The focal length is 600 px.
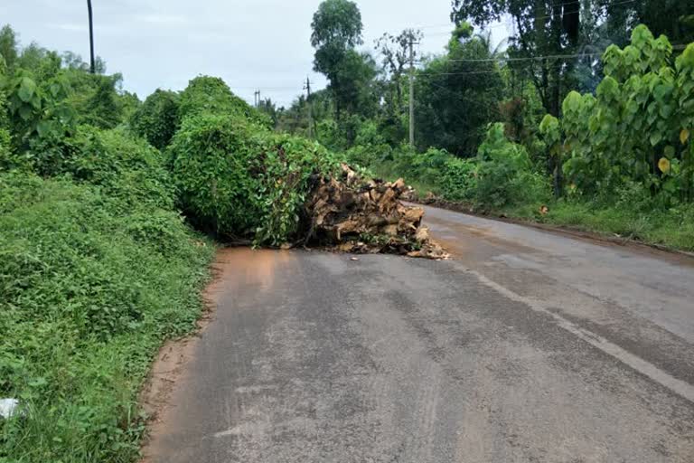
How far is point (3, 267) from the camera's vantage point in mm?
5203

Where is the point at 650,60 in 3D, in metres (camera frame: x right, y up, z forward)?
(6.96, 3.93, 13.74)

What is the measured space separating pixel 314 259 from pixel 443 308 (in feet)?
12.9

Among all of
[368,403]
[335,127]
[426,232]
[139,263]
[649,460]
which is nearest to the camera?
[649,460]

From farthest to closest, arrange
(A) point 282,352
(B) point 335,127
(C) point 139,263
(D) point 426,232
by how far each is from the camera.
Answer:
(B) point 335,127
(D) point 426,232
(C) point 139,263
(A) point 282,352

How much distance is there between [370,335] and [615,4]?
56.3 ft

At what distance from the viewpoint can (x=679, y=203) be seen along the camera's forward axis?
12.9 meters

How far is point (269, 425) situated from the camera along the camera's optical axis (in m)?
3.86

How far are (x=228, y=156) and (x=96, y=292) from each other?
6.35 m

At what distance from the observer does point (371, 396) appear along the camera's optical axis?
4.27 meters

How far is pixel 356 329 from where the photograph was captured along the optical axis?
588 centimetres

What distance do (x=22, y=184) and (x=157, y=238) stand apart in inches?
72.7

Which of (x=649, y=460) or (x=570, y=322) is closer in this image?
(x=649, y=460)

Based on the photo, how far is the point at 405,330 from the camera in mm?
5809

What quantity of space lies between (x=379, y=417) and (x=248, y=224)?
26.6 ft

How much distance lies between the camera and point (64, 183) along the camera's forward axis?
859cm

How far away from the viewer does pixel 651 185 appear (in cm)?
1362

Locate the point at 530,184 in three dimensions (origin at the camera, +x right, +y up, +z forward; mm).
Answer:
(6039, 1528, 19656)

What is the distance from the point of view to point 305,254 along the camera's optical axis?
35.5 ft

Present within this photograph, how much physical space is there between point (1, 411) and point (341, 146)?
4270cm

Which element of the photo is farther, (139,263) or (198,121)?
(198,121)

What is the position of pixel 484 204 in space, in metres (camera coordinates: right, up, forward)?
(4.67, 0.90, 20.30)

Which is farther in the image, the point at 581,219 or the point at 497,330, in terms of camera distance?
the point at 581,219
